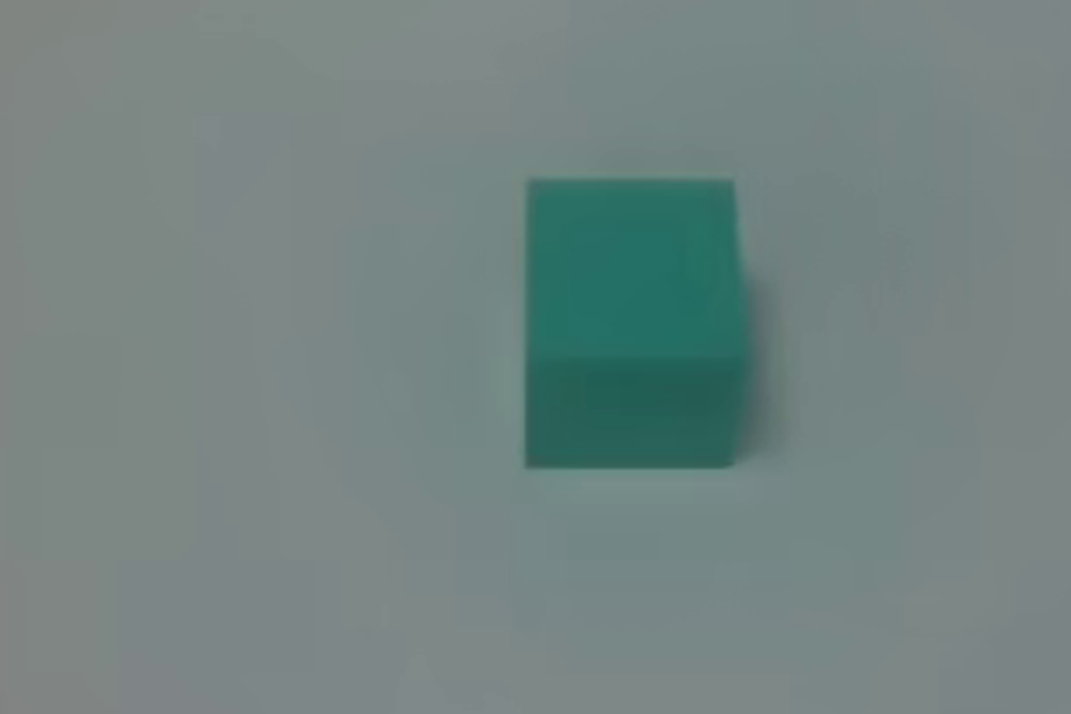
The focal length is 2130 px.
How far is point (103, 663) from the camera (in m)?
0.378
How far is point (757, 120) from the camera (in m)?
0.463
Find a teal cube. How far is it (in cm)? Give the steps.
Position in the image: (635, 327)
Endpoints: (640, 180), (640, 467)
Apparent size = 467 - 180 = 287 px
Real size ≈ 5.4 cm
Depth = focal length × real size / apparent size = 2130 × 5.4 / 287 = 40.1 cm
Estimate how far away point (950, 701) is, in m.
0.381
